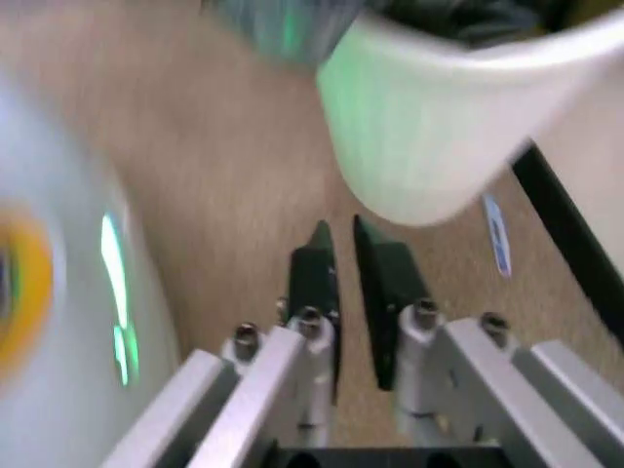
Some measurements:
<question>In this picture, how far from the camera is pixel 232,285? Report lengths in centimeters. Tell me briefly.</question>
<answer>The depth of pixel 232,285 is 42.4 centimeters.</answer>
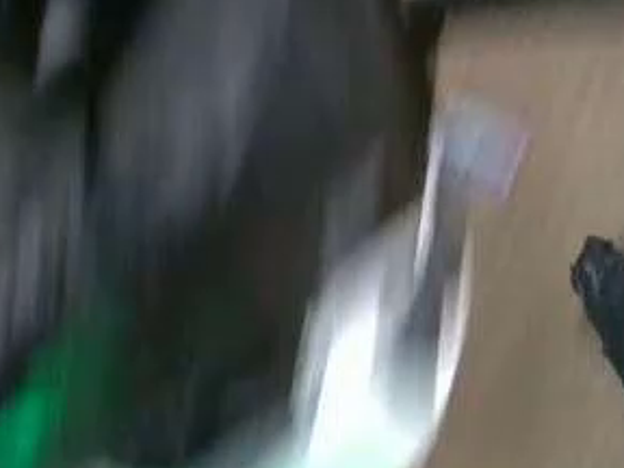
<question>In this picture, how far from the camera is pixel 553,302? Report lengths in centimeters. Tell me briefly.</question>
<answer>The depth of pixel 553,302 is 51.9 centimeters.</answer>
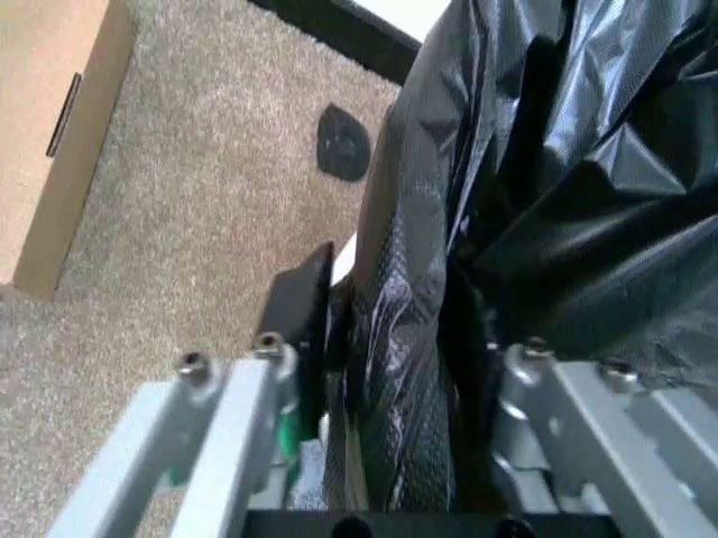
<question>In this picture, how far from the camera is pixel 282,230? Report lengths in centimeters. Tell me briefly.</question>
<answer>The depth of pixel 282,230 is 34.9 centimeters.</answer>
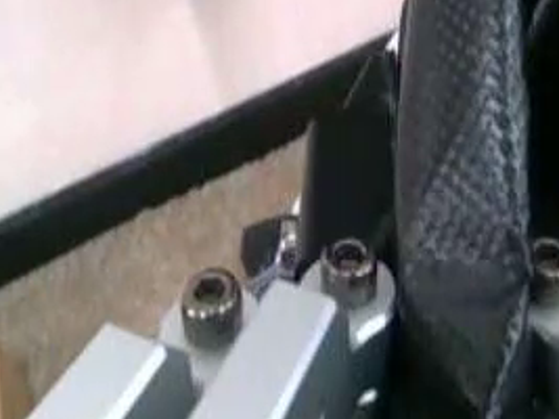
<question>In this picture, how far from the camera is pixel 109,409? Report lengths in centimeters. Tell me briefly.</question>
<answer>The depth of pixel 109,409 is 7.6 centimeters.</answer>
